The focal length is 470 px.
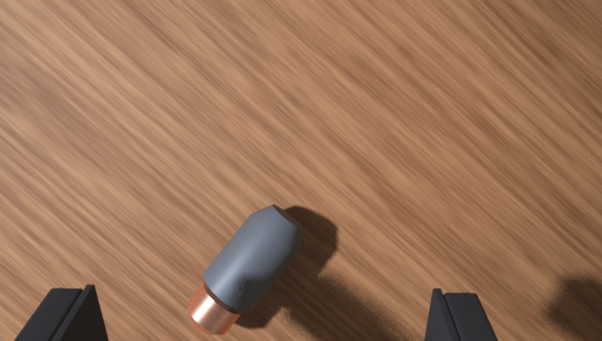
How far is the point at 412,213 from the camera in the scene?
16.9 cm

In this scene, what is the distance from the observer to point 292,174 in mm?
168

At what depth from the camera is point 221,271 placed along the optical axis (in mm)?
151

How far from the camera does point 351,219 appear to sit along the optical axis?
0.169 m

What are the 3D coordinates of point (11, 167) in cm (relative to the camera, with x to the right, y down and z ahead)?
(-10.4, -0.1, 16.8)

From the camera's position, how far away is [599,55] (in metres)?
0.165

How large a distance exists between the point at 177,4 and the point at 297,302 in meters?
0.114

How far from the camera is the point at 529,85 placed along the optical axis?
166 millimetres

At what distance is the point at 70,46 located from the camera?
0.540 feet

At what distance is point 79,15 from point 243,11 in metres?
0.058

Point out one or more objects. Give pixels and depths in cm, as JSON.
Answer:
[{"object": "plug", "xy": [245, 269], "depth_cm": 14.9}]

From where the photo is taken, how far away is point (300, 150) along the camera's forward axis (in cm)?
16.7

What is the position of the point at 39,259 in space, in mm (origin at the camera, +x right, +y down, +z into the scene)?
(-95, 32, 170)

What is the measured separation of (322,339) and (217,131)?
8.5cm

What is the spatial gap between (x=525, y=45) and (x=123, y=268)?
0.164 m
